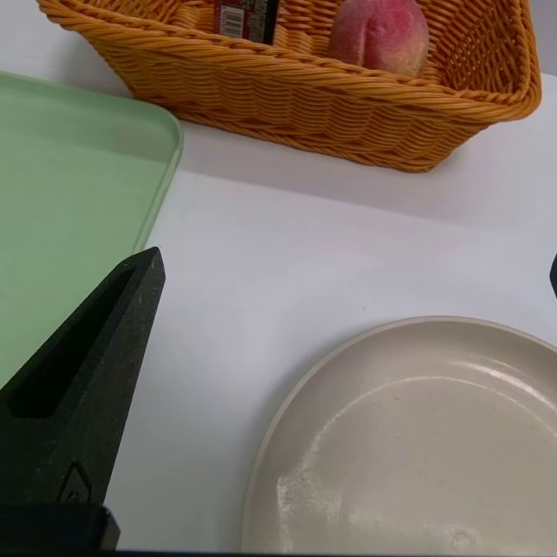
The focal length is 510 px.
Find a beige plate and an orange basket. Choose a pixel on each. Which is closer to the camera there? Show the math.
Beige plate: at (435, 455), depth ≈ 25.4 cm
Orange basket: at (274, 92), depth ≈ 31.3 cm
Depths: 25.4 < 31.3
Closer to the camera: beige plate
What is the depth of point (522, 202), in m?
0.380
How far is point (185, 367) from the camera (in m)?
0.267
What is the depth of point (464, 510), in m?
0.242
